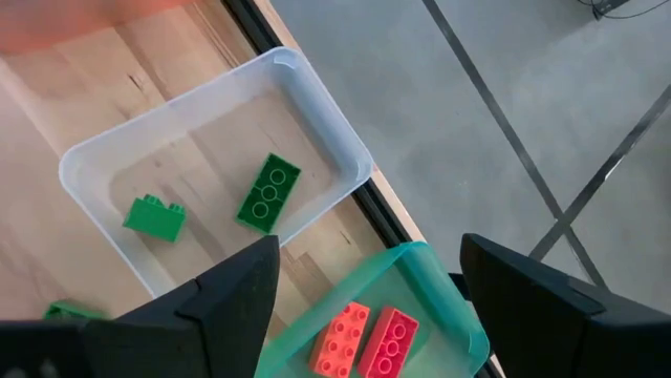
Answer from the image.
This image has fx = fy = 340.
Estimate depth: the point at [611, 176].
202.5 centimeters or so.

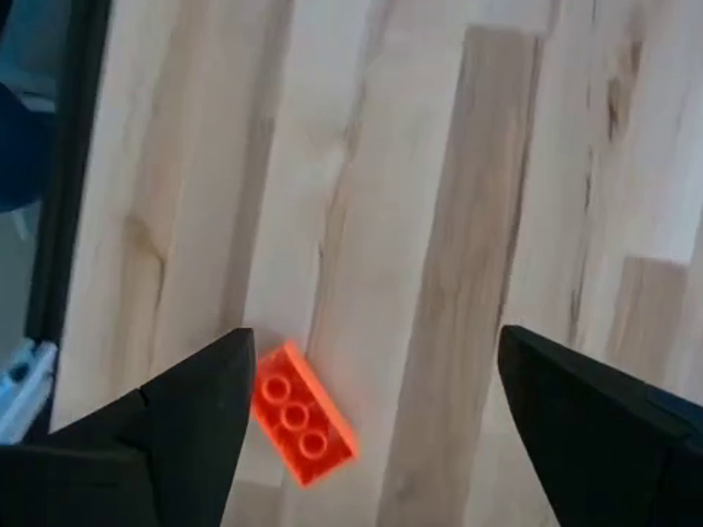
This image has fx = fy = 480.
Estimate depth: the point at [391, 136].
24.6 centimeters or so.

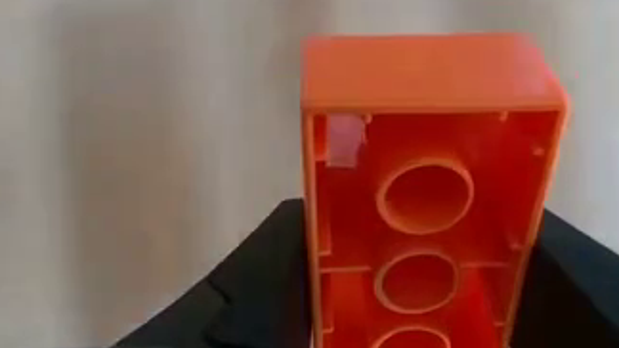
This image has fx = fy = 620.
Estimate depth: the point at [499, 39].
8.8 centimeters or so.

